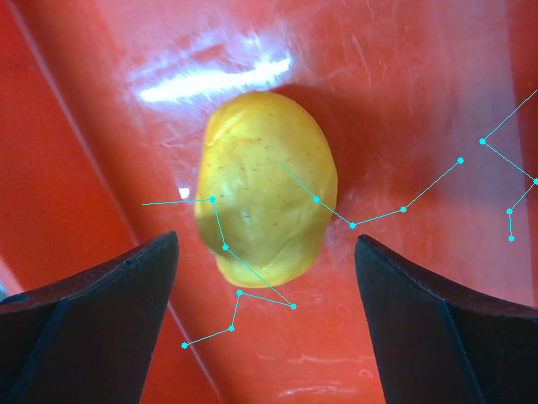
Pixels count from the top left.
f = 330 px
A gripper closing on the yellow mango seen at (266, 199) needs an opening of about 6.1 centimetres.
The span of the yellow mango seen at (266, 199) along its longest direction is 8.6 centimetres.
